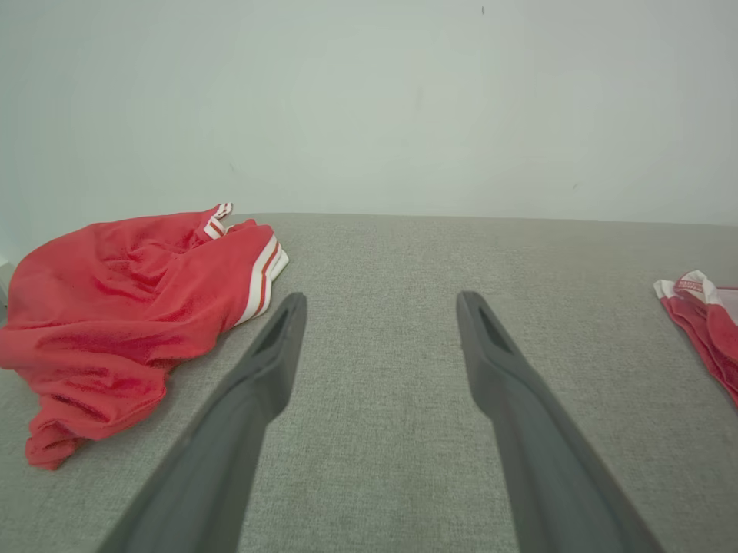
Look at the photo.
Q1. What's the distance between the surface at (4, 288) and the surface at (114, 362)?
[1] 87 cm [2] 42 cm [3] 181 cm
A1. 1

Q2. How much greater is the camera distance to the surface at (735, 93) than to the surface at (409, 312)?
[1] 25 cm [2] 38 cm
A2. 1

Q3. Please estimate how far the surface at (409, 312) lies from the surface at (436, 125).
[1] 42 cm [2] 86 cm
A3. 1

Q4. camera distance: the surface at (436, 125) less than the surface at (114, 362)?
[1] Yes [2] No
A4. 2

